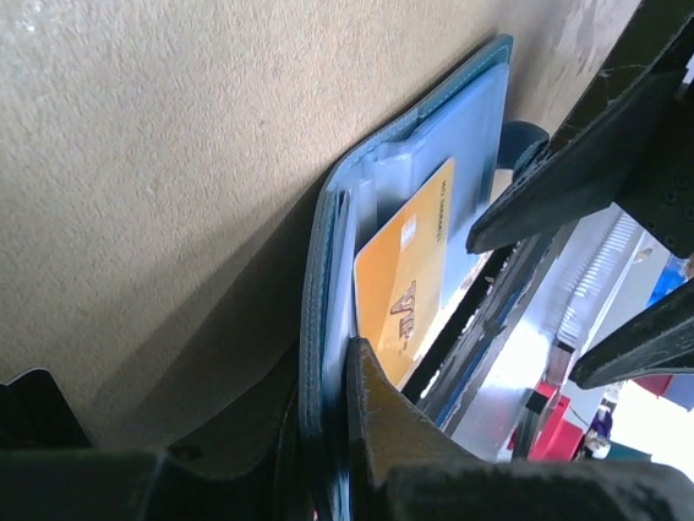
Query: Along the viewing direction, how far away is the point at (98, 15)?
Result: 7.1 centimeters
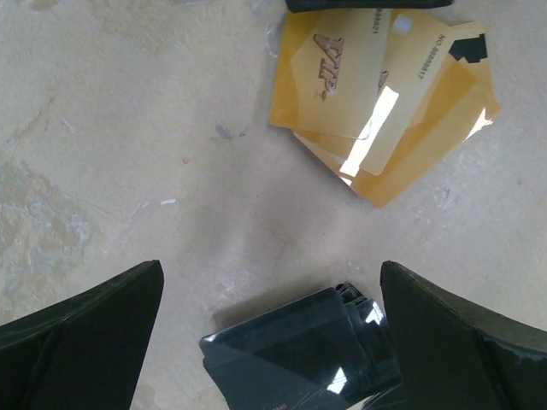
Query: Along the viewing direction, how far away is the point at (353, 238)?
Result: 22.2 centimeters
